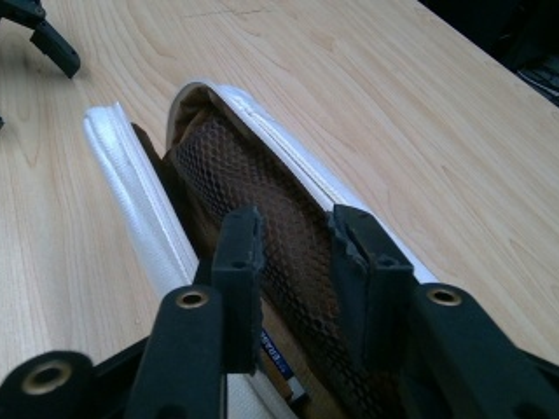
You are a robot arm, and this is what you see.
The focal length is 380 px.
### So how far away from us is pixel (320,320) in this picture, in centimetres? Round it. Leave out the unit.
14

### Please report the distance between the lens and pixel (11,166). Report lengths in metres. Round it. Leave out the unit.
0.25

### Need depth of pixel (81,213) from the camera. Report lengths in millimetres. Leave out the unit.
236

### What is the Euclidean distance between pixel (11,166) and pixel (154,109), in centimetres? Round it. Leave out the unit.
11

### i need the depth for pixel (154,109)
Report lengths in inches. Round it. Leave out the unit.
12

